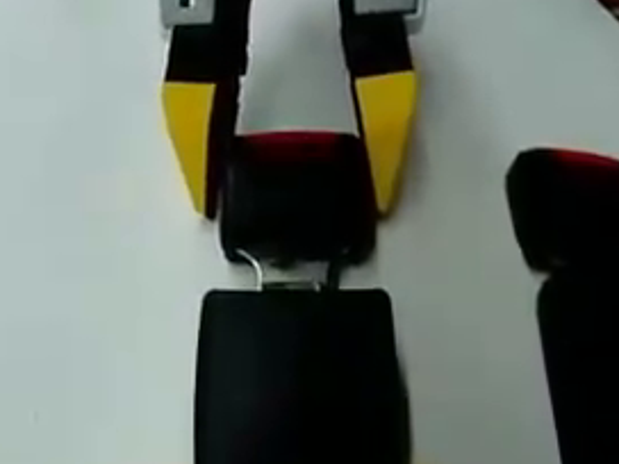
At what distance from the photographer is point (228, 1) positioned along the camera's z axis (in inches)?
6.52

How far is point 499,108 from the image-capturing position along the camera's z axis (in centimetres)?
22.2

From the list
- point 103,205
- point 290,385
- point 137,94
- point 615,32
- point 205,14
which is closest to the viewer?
point 290,385

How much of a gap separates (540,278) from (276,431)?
0.117 metres

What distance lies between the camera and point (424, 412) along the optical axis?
0.136m

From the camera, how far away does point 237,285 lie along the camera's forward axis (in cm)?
16.3

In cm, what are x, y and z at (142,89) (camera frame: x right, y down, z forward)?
(-8.6, -7.4, 23.0)

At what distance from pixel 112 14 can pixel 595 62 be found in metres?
0.321

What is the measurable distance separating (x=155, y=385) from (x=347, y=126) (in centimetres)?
13.5

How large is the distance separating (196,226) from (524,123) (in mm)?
161

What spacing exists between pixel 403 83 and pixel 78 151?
0.148 metres

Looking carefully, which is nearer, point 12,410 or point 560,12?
point 12,410

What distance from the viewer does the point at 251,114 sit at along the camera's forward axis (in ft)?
0.709

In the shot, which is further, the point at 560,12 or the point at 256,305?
the point at 560,12

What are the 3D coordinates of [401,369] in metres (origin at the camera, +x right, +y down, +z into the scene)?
(0.029, 0.043, 0.145)

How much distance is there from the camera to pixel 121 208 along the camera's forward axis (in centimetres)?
18.3

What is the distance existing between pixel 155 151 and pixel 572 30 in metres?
0.286

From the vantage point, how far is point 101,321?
0.503ft

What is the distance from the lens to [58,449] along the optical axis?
126mm

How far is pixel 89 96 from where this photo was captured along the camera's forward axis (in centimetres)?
22.9

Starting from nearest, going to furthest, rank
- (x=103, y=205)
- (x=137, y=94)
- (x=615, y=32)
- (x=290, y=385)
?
1. (x=290, y=385)
2. (x=103, y=205)
3. (x=137, y=94)
4. (x=615, y=32)

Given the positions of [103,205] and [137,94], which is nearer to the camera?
[103,205]

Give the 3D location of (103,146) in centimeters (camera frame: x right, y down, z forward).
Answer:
(-9.5, -4.0, 20.5)
